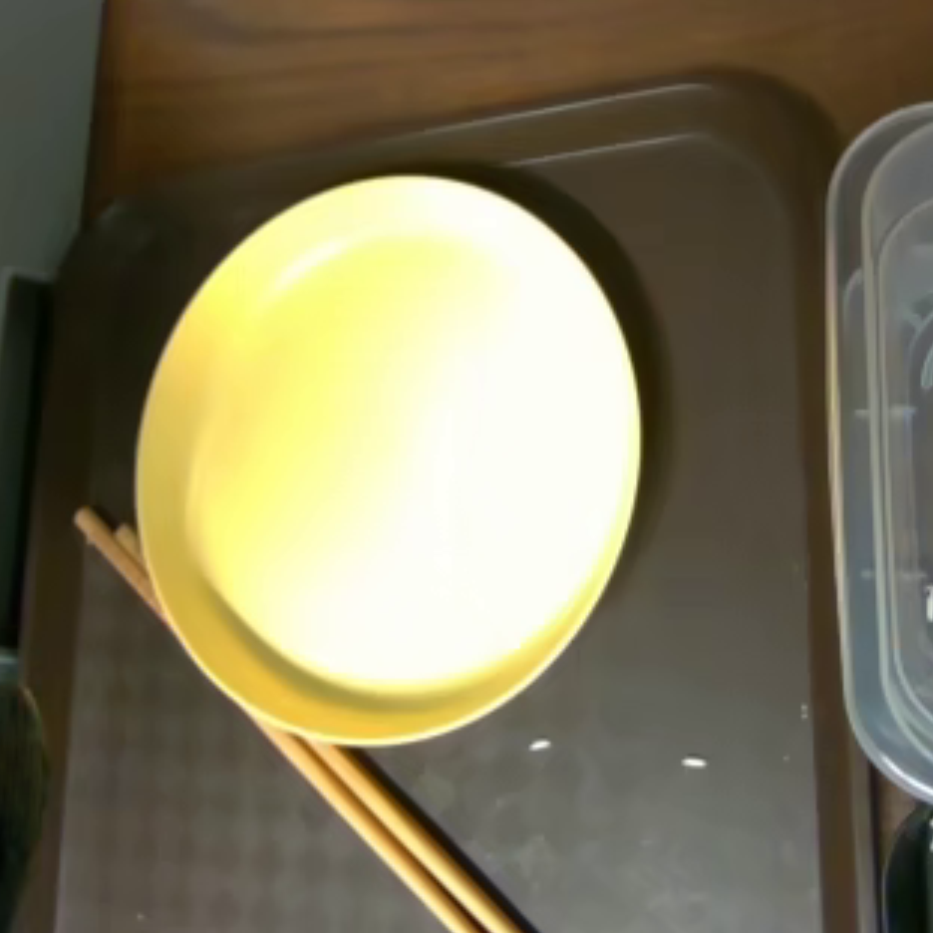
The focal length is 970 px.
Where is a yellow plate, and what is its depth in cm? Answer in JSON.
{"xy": [390, 453], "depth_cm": 33.2}
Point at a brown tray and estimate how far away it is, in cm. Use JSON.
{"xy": [650, 856], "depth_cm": 28.0}
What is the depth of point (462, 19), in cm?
35.5
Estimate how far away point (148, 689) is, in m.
0.355
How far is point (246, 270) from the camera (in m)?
0.348
